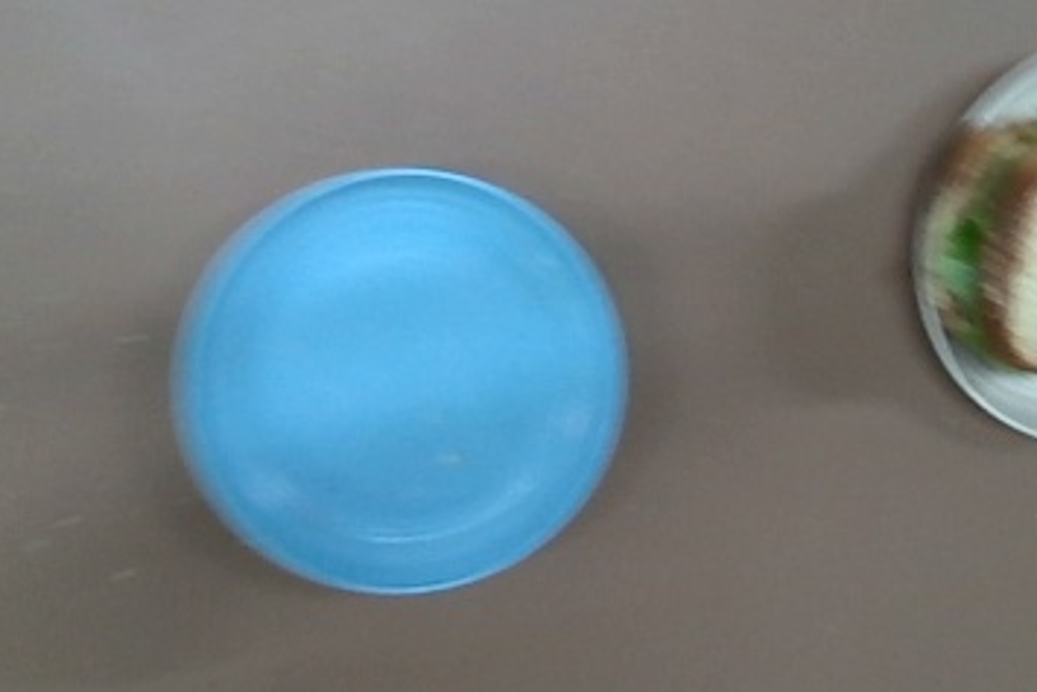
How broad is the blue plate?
20.6 centimetres.
